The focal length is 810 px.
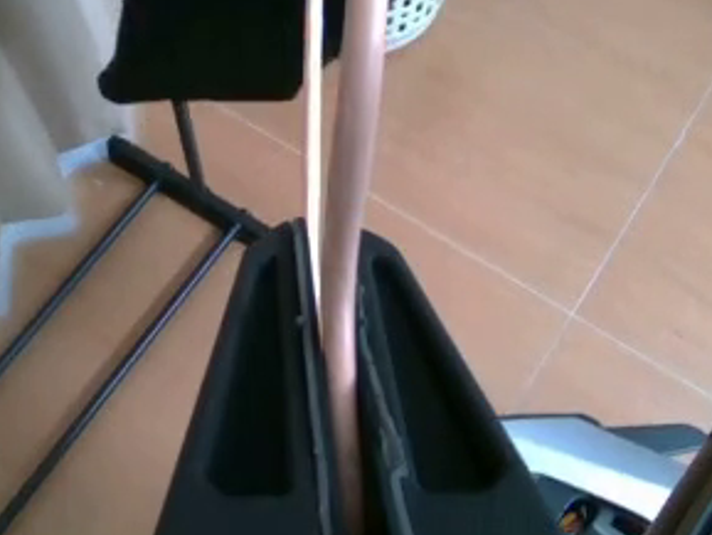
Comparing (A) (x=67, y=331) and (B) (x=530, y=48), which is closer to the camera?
(A) (x=67, y=331)

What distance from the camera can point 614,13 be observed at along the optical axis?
1.591m

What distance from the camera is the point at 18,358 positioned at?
48.17 inches

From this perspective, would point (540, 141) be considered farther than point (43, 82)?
Yes

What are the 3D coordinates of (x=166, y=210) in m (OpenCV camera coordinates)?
(-0.326, -0.097, 1.353)

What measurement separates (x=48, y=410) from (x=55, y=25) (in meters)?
0.572

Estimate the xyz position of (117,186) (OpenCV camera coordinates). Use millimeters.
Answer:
(-417, -142, 1370)

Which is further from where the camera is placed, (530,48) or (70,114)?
(530,48)

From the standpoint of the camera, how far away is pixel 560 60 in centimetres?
153.3

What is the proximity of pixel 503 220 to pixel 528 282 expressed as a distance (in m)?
0.116

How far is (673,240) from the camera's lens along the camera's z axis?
54.24 inches

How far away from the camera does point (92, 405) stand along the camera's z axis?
1.187 metres

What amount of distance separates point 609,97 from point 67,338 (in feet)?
3.375

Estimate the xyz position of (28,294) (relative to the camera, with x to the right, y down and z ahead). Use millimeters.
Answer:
(-539, 44, 1273)

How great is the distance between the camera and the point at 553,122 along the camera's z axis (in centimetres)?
147.2

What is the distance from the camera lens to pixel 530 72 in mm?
1518

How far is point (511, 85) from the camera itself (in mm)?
1504

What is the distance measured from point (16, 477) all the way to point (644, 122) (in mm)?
1201

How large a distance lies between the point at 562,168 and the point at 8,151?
905 millimetres

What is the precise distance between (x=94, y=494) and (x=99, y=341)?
24.1 cm

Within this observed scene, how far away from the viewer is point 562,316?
4.285ft
